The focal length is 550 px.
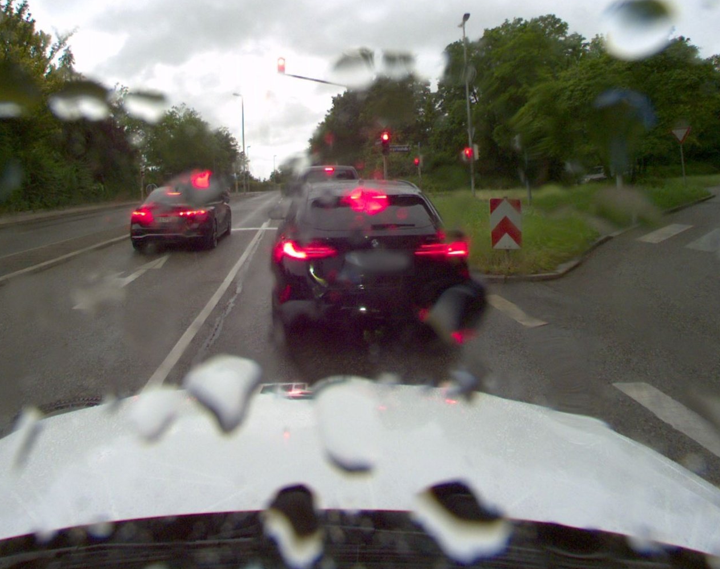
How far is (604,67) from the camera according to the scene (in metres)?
18.4

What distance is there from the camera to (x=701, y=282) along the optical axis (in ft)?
25.8

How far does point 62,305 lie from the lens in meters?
6.98

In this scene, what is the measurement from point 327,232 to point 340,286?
1.57 feet

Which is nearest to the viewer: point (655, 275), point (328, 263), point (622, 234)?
point (328, 263)

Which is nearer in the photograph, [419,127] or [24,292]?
[24,292]

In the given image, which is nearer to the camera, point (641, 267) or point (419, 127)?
point (641, 267)

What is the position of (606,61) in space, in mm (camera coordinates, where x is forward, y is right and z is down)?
(19513, 8653, -7804)

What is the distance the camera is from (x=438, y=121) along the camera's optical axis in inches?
1958

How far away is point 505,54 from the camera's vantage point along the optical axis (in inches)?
1791

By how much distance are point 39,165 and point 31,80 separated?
21.8 feet

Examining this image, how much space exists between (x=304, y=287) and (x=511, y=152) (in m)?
47.3

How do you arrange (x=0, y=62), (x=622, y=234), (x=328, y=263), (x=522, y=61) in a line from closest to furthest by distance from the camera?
(x=328, y=263)
(x=622, y=234)
(x=0, y=62)
(x=522, y=61)

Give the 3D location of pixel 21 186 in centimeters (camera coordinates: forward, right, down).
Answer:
(2737, -1818, -502)

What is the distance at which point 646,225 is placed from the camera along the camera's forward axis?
1416 cm

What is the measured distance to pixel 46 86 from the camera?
26.1 meters

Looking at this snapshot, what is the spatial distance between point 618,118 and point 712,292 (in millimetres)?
10989

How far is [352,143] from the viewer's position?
209 feet

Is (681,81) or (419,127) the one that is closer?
(681,81)

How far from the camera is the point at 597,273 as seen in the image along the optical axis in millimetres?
8576

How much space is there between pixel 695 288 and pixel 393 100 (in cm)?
5483

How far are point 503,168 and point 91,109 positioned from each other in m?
35.5

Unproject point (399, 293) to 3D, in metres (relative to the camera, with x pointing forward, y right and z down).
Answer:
(4.99, 0.31, 0.05)
